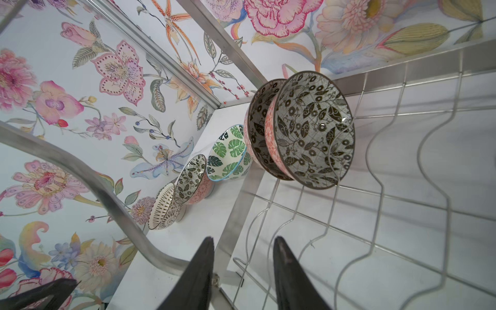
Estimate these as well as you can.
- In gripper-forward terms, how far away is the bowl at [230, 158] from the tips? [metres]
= 0.293
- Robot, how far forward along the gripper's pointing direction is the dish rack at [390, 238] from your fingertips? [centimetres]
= 5.0
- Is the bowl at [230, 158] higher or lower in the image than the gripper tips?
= higher
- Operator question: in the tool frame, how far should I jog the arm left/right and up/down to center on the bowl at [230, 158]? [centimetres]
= left: 3.2, down: 11.4
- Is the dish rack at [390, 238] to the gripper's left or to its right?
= right
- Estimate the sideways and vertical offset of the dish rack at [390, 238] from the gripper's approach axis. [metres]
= right: 0.140, down: 0.057
